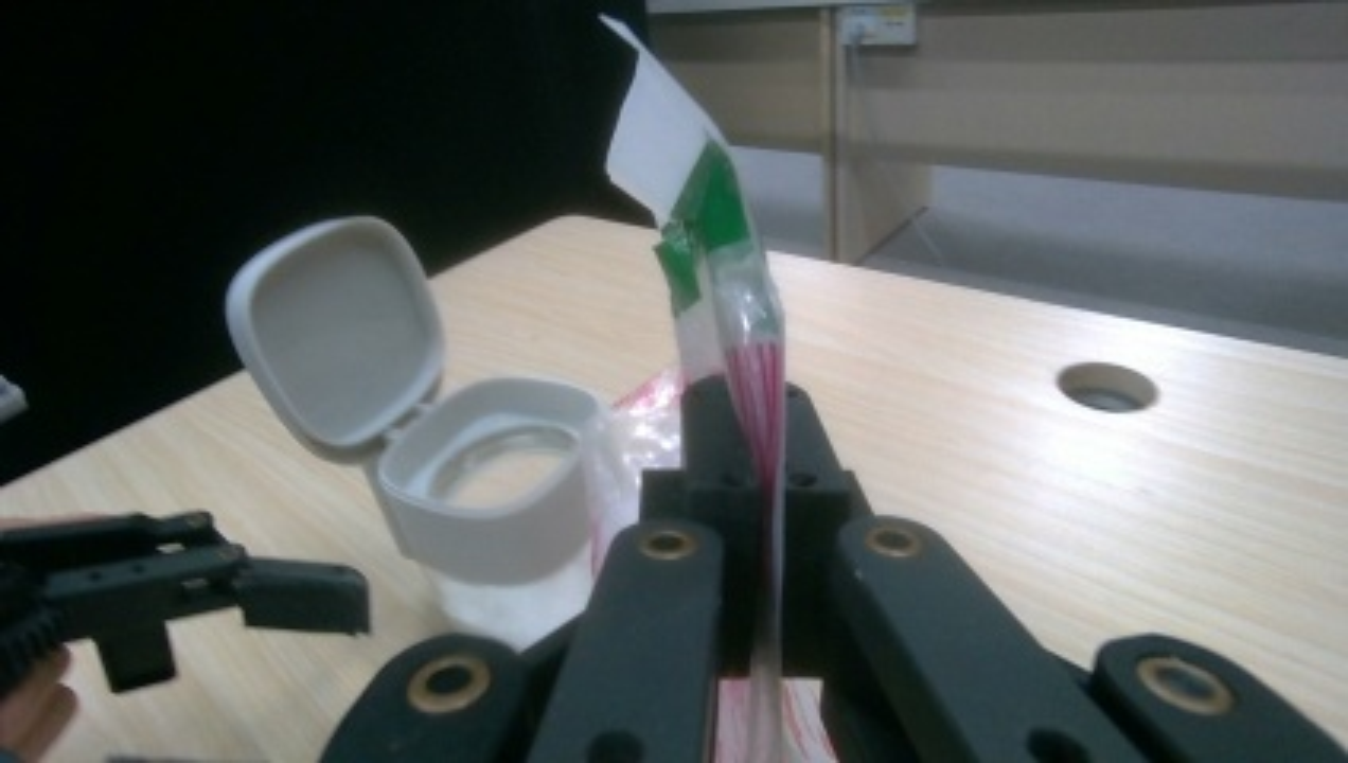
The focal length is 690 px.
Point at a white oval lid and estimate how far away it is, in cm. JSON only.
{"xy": [329, 309], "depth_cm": 24.2}
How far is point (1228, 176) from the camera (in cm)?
127.5
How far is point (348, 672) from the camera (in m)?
0.30
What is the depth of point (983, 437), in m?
0.37
